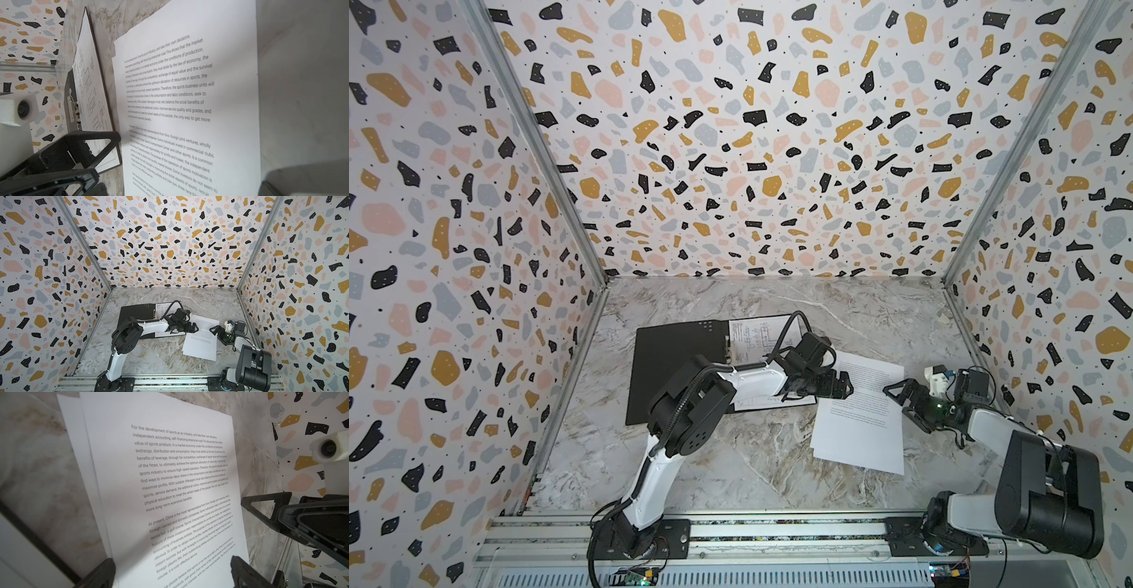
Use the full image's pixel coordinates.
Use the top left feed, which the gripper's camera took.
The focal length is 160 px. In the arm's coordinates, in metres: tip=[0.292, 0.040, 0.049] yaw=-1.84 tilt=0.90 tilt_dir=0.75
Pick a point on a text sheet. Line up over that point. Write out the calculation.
Text sheet: at (193, 107)
Spot straight below the gripper: (216, 169)
Offset right in the image ≈ -0.022 m
Offset up in the image ≈ 0.043 m
Image right, in the arm's axes = (cos(yaw), sin(yaw)) = (cos(-1.84), sin(-1.84)) = (-0.266, -0.964)
Image up, in the arm's axes = (-sin(yaw), cos(yaw)) = (0.964, -0.266)
Move = offset right × image right + offset up × image up = -0.022 × (-0.266, -0.964) + 0.043 × (0.964, -0.266) = (0.047, 0.010) m
Target = tip + move = (0.292, 0.040) + (0.047, 0.010) = (0.339, 0.050) m
Distance to move = √(0.047² + 0.010²) = 0.048 m
Lined up to begin with (within 0.02 m)? 0.048 ≥ 0.02, so no
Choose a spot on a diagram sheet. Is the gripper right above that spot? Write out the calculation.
Diagram sheet: at (88, 88)
Spot straight below the gripper: (216, 169)
Offset right in the image ≈ -0.337 m
Offset up in the image ≈ 0.066 m
Image right, in the arm's axes = (cos(yaw), sin(yaw)) = (cos(-1.84), sin(-1.84)) = (-0.266, -0.964)
Image up, in the arm's axes = (-sin(yaw), cos(yaw)) = (0.964, -0.266)
Move = offset right × image right + offset up × image up = -0.337 × (-0.266, -0.964) + 0.066 × (0.964, -0.266) = (0.153, 0.307) m
Target = tip + move = (0.292, 0.040) + (0.153, 0.307) = (0.445, 0.347) m
Distance to move = √(0.153² + 0.307²) = 0.343 m
Lined up (within 0.02 m)? 0.343 ≥ 0.02, so no
